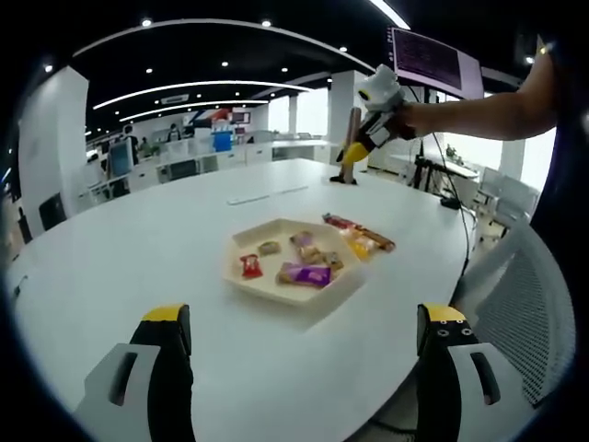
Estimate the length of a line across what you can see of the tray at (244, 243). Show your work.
Physical size ≈ 22.5 cm
Edge pixels: (228, 253), (362, 271)
Size in pixels = √((362 − 228)² + (271 − 253)²) = 135 px
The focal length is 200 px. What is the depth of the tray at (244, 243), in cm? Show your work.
Depth = focal length × physical size ÷ size in pixels = 200 × 22.5 ÷ 135 = 33.3 cm
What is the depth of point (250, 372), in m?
0.15
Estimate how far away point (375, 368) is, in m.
0.16
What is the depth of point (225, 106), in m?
5.72
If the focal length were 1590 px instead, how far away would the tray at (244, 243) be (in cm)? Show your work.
Depth = focal length × physical size ÷ size in pixels = 1590 × 22.5 ÷ 135 = 265.0 cm
